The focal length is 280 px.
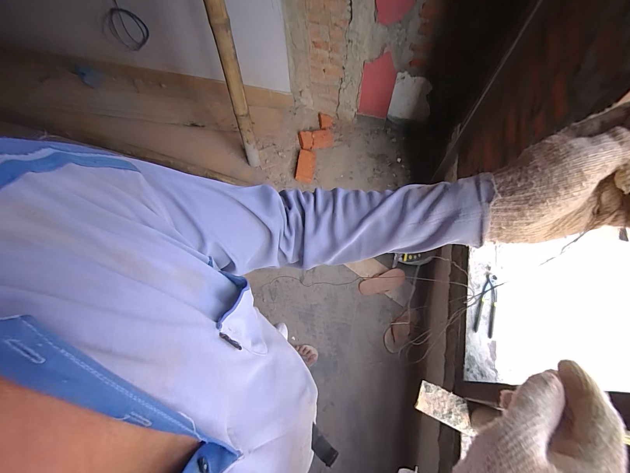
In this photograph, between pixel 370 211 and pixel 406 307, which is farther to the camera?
pixel 406 307

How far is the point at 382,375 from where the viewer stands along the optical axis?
1.216 metres

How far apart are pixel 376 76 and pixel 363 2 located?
1.187 ft

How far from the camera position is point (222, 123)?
1.794m

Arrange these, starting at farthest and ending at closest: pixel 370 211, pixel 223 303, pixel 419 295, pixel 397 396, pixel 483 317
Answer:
pixel 419 295 → pixel 397 396 → pixel 483 317 → pixel 370 211 → pixel 223 303

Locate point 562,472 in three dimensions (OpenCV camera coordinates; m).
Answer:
(0.164, 0.156, 0.185)

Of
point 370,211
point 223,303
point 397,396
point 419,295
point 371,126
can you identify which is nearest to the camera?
point 223,303

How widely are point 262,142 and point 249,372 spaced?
161.9cm

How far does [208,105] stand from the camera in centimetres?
185.0

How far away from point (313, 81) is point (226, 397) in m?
1.818

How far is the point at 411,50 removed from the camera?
139.5cm

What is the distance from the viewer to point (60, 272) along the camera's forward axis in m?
0.154

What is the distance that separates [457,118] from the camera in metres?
1.603

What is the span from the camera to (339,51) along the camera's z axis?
4.897 feet

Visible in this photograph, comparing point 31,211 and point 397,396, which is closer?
point 31,211

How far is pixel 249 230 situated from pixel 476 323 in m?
0.903

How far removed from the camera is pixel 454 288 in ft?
4.041

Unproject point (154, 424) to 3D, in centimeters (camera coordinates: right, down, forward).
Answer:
(-9.2, 10.8, 16.1)

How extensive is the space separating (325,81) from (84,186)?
5.783 feet

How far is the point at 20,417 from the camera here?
0.122 meters

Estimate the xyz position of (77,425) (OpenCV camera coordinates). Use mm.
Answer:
(-114, 91, 134)

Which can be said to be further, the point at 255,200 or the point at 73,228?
the point at 255,200

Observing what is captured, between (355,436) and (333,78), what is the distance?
181.0cm
